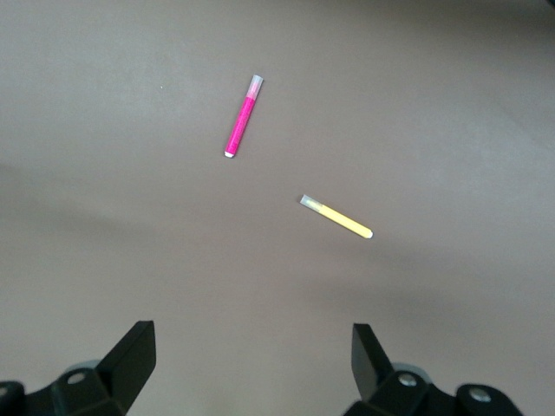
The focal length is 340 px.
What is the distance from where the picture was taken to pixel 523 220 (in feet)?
1.849

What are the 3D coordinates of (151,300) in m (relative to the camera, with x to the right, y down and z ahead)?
(-0.228, 0.161, 0.592)

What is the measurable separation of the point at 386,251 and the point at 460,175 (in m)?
0.176

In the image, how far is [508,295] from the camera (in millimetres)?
585

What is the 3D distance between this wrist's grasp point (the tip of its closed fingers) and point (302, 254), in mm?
416

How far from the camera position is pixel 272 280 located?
0.584 meters

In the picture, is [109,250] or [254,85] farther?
[109,250]

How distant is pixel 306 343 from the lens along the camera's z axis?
60.3 centimetres

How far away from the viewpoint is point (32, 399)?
10.3 cm

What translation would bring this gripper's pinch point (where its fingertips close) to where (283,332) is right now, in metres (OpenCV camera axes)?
(0.017, 0.161, 0.436)

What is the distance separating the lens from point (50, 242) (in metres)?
0.577

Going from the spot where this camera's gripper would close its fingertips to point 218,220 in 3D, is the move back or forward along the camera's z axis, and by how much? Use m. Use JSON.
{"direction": "forward", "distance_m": 0.404}

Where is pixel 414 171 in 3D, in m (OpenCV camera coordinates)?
(0.223, -0.063, 0.552)

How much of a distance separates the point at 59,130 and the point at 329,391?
25.81 inches

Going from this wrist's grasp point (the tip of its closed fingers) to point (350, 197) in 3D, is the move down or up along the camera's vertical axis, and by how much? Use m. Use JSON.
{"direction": "up", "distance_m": 0.080}

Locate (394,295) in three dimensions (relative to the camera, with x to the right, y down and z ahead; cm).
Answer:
(20.1, 15.1, 58.7)

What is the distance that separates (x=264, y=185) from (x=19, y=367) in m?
0.570

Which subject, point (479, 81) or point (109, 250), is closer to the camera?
point (479, 81)

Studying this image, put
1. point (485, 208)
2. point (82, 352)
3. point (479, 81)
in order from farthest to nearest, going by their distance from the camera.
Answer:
point (82, 352), point (485, 208), point (479, 81)

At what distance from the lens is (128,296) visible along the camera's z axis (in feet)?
1.942

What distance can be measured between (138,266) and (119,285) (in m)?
0.051

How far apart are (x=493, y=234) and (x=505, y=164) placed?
0.391ft

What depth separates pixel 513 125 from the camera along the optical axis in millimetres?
537

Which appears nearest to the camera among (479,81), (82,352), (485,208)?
(479,81)

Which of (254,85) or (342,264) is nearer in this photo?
(254,85)

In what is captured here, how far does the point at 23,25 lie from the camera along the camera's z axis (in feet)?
1.703

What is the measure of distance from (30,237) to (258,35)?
0.513 m
